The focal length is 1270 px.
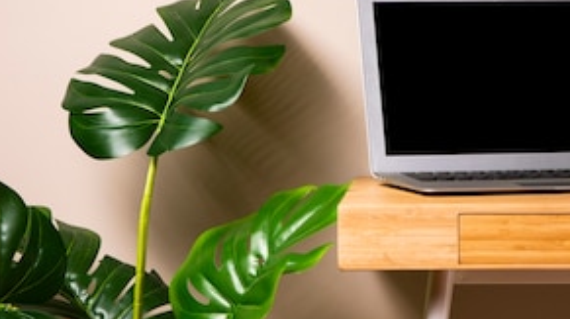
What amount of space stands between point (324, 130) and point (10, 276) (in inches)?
24.0

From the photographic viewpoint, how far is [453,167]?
6.03 feet

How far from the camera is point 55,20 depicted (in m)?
2.04

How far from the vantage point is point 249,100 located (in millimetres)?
2032

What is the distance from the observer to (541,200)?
1.56 meters

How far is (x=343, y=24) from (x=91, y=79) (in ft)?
1.39

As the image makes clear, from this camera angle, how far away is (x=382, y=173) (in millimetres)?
1820

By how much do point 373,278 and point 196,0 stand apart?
0.52 meters

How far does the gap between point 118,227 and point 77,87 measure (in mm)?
368

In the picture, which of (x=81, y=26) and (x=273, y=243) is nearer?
(x=273, y=243)

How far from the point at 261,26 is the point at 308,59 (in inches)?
10.5

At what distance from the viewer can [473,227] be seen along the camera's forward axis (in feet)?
5.02

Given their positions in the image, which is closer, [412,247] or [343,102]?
[412,247]

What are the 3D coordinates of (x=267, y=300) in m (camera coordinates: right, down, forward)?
(-0.02, 0.17, 1.57)

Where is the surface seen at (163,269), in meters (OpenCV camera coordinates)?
(-0.20, 0.18, 2.06)

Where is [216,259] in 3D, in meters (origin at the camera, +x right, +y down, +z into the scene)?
(-0.11, 0.16, 2.08)

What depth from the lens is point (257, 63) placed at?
1758mm

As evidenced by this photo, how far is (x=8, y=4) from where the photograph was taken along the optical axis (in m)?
2.04

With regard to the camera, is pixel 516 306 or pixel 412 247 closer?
pixel 412 247

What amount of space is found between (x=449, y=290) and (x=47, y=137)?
749 mm

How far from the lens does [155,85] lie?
1.77 m
